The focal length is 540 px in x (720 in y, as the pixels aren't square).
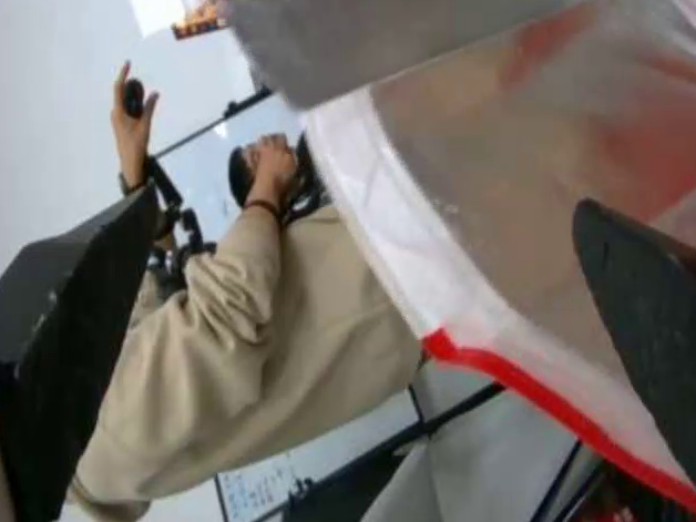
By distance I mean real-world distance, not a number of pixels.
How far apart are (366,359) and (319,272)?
0.138 metres

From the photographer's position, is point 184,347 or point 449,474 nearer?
point 184,347

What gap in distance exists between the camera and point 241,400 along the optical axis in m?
0.901

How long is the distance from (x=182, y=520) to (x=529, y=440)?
1.753 m

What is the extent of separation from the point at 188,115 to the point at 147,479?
2604 mm

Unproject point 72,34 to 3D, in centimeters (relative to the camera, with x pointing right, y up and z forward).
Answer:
(-176.9, 109.0, 331.2)

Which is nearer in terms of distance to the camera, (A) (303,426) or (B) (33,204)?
(A) (303,426)

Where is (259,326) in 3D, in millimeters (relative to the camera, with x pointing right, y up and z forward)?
(-148, -80, 903)

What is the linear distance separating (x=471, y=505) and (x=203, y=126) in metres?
2.189

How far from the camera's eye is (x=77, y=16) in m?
3.330

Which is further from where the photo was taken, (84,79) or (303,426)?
(84,79)

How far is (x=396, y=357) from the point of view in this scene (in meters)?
0.943

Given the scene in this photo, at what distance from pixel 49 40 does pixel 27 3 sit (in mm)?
279

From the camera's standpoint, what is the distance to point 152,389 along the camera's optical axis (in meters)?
0.847

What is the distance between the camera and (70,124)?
3221 millimetres

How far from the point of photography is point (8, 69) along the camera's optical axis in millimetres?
3296

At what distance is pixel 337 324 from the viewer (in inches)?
36.01

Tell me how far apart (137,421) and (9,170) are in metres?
2.996

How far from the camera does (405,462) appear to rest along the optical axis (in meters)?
1.497

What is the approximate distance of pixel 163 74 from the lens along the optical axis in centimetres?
326.4

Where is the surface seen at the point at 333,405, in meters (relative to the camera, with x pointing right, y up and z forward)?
(-0.027, -0.189, 0.968)
